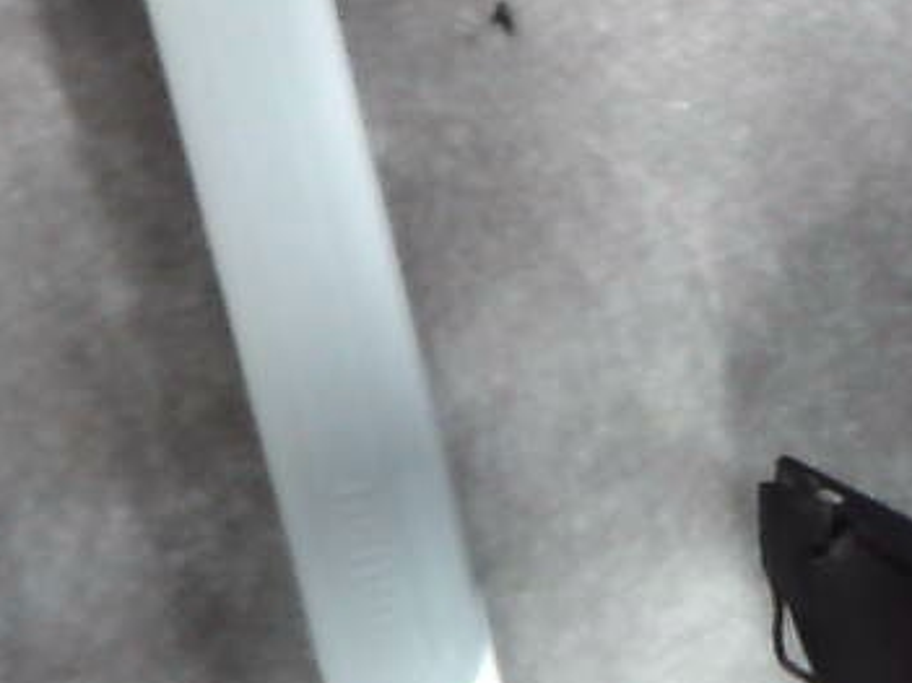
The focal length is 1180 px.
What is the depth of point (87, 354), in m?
0.137
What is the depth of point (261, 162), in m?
0.122
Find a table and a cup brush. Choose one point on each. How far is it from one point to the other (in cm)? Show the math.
Table: at (767, 162), depth ≈ 14.1 cm
Cup brush: at (276, 240), depth ≈ 12.2 cm
Gap across the image ≈ 5.8 cm
Depth gap = 14.1 - 12.2 = 1.9 cm
Distance = √(gap across the image² + depth gap²) = √(5.8² + 1.9²) = 6.1 cm
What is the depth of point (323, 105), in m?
0.125
